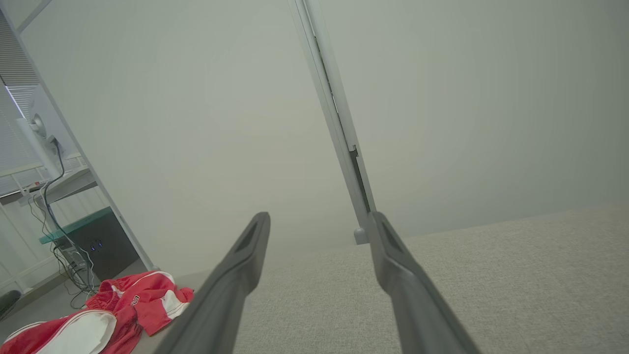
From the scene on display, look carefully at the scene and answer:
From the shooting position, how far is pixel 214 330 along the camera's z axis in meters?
0.060

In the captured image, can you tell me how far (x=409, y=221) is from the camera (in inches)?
28.49

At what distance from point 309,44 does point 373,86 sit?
7.64 inches

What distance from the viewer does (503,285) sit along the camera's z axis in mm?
265

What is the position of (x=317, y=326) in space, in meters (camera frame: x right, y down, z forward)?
(0.002, 0.157, 0.294)

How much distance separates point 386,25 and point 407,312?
26.16 inches

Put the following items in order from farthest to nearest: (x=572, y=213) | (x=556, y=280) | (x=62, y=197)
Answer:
(x=62, y=197) → (x=572, y=213) → (x=556, y=280)

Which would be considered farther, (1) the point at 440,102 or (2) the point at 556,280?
(1) the point at 440,102

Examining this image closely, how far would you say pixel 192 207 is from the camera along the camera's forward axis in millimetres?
902

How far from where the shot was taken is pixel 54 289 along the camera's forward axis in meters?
2.102

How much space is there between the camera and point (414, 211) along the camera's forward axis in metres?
0.708

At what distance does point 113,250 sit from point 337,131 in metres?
2.192

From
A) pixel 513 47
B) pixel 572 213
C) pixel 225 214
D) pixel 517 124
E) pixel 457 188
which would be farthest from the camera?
pixel 225 214

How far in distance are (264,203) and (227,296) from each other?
76.9 centimetres

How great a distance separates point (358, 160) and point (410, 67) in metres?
0.259

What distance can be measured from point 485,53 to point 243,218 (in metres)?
0.823

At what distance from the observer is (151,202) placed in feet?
3.079

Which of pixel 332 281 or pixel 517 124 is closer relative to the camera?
pixel 332 281

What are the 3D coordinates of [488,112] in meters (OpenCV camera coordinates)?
(0.412, -0.203, 0.567)

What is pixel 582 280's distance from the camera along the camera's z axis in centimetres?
23.7

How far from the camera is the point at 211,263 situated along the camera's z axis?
991 mm

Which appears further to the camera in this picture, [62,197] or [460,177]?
[62,197]

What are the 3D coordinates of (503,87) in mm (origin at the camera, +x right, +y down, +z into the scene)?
(431, -252, 541)
